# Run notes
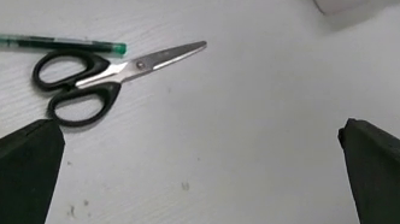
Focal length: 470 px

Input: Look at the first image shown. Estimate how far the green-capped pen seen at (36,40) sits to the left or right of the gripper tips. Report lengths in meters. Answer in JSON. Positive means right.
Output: {"right_m": -0.137}
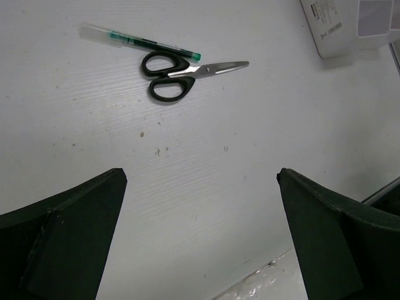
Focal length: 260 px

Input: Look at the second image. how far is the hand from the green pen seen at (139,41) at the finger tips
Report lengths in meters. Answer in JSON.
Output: {"result_m": 0.225}
